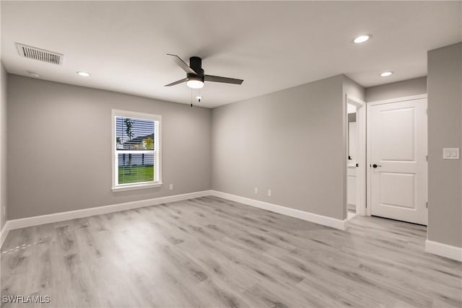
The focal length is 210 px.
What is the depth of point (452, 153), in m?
2.50
